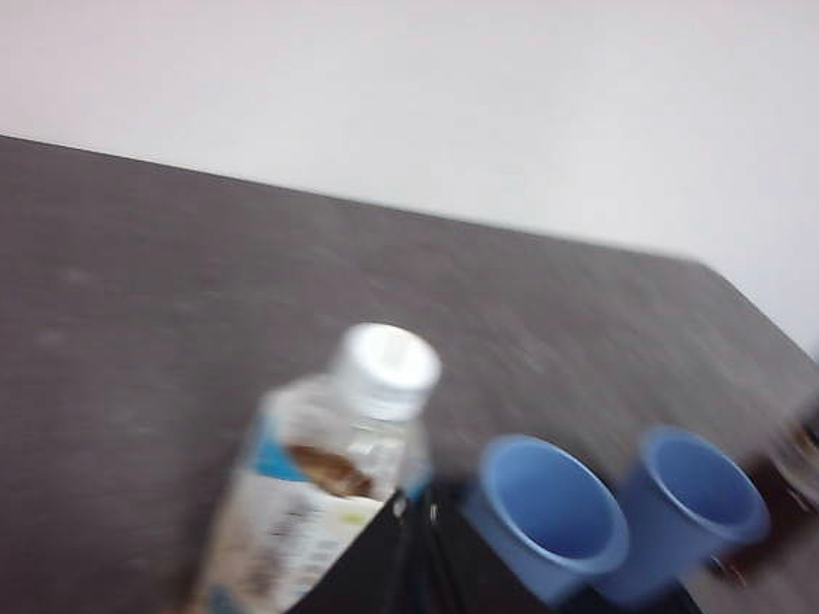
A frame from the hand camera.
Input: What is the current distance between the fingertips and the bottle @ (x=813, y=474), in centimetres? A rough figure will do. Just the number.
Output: 42
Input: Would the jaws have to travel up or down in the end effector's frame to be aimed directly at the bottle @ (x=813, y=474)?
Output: down
